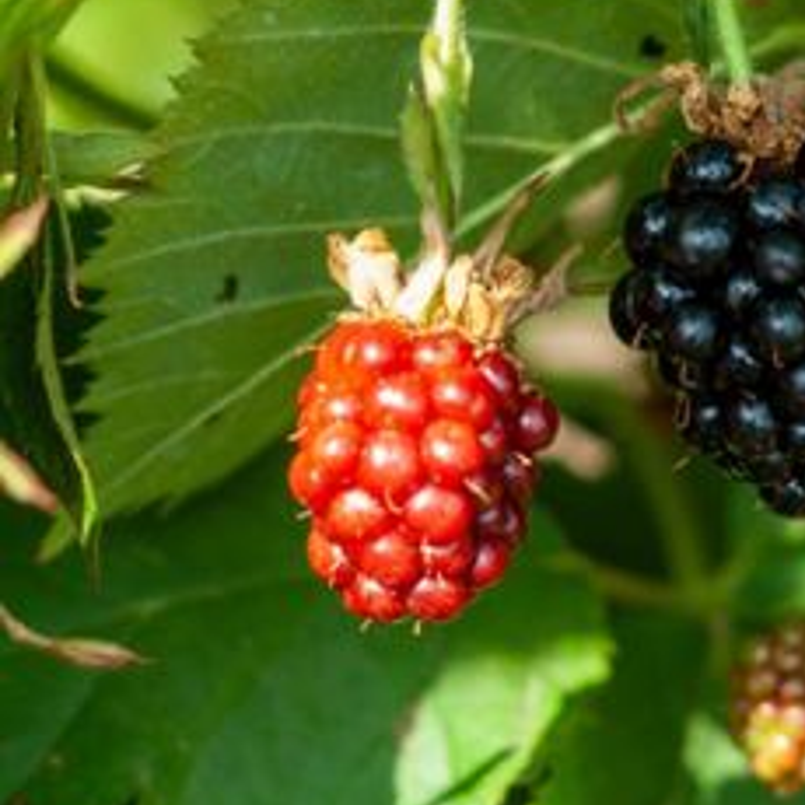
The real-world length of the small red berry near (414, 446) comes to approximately 1.9 centimeters.
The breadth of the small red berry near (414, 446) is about 1.3 centimeters.
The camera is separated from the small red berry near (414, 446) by 24.8 centimeters.
